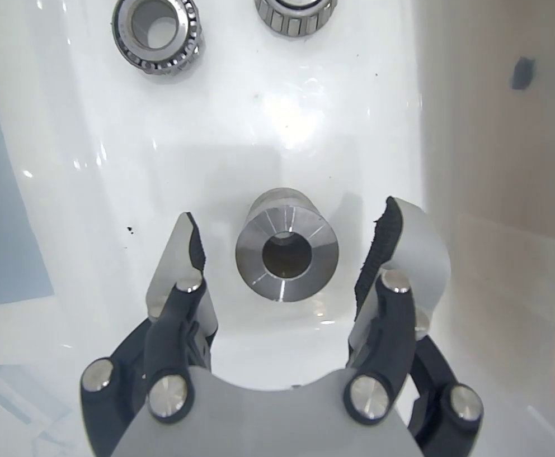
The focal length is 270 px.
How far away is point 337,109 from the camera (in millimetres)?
129

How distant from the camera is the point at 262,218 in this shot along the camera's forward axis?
0.329ft

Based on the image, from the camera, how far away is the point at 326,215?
14.5cm

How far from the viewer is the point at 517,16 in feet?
0.243

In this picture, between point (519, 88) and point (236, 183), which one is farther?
point (236, 183)

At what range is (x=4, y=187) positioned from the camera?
5.52 inches

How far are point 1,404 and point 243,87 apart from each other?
11.18 inches

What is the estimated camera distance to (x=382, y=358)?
0.066 meters

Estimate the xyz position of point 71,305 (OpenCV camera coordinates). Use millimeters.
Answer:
(-124, 46, 160)

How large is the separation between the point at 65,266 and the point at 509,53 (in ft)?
0.751

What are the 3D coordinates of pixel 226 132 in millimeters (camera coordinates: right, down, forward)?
(-26, -48, 132)

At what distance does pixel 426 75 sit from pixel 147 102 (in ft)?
0.451

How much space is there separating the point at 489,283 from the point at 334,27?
138 mm

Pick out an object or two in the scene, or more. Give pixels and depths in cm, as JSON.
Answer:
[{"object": "steel sleeve", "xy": [285, 260], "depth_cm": 10.6}]

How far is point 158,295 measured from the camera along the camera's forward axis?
8.7 centimetres

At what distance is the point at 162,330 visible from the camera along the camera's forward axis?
0.248 feet

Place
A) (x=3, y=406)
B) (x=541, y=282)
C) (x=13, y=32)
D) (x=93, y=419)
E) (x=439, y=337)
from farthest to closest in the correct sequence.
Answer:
(x=3, y=406), (x=439, y=337), (x=13, y=32), (x=541, y=282), (x=93, y=419)

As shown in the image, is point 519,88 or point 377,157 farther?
point 377,157
